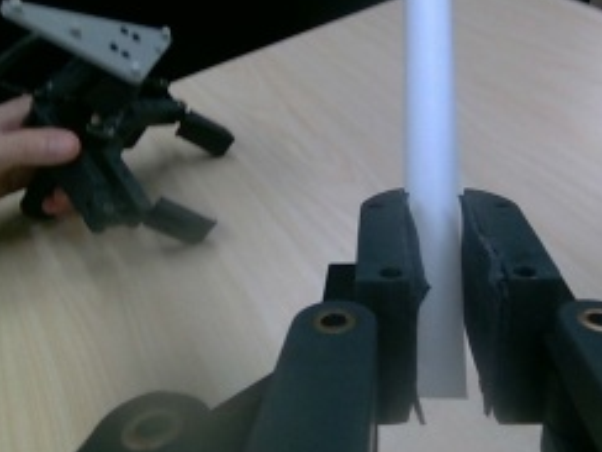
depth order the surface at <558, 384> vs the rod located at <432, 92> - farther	The rod located at <432, 92>
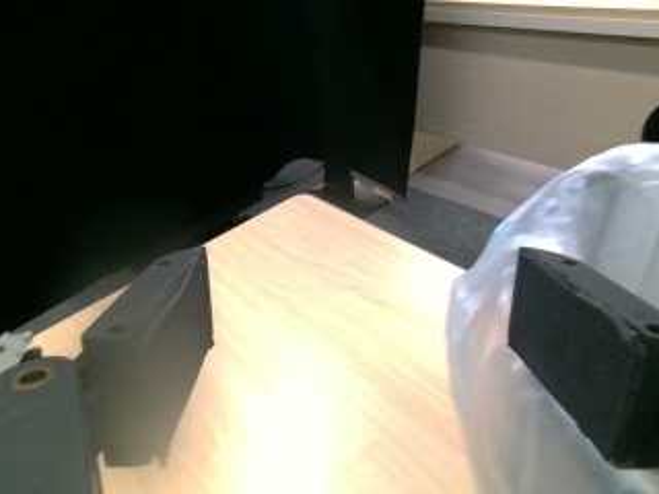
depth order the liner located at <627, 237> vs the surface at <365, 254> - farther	The surface at <365, 254>
